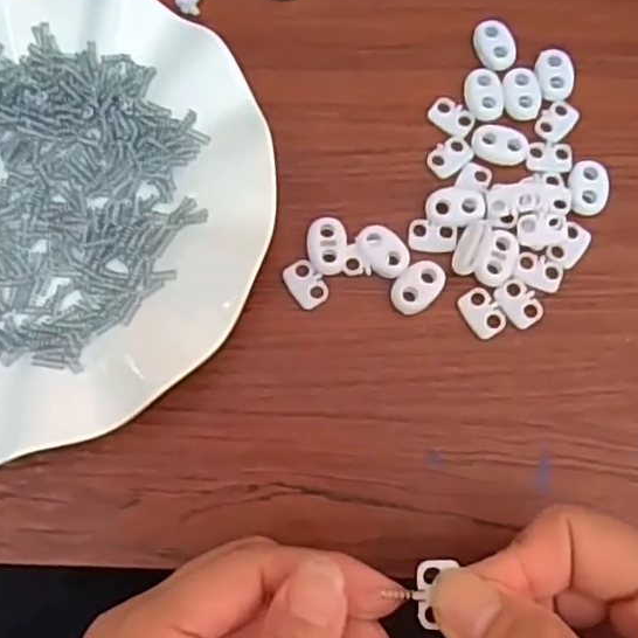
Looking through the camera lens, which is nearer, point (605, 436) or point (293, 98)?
point (605, 436)

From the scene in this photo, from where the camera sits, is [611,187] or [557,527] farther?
[611,187]

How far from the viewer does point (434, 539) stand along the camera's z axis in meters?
0.263

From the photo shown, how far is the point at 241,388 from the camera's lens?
27.5 cm

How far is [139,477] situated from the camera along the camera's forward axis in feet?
0.875

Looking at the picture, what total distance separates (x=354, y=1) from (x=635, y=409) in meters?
0.205

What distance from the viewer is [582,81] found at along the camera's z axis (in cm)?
30.3

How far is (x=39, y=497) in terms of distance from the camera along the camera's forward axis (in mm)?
264

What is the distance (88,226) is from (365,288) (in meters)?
0.108

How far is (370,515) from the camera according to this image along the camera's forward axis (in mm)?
264

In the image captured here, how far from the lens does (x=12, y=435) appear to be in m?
0.248

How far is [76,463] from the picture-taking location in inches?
10.58

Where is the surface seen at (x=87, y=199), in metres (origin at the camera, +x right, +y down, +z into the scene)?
(-0.090, -0.047, 0.284)

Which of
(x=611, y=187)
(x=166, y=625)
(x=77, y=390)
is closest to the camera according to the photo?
(x=166, y=625)

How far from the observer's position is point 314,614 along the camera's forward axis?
0.195 meters

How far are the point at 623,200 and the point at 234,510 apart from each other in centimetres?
19.3

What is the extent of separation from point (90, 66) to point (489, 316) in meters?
0.186

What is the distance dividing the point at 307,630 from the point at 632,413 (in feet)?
0.488

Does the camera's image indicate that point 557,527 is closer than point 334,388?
Yes

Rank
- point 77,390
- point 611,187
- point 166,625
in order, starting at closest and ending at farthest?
point 166,625 < point 77,390 < point 611,187

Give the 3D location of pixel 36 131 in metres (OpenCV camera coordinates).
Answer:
(-0.112, -0.074, 0.289)

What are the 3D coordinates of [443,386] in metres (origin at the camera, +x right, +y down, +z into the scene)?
(0.047, 0.025, 0.276)

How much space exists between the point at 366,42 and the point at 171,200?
111 mm
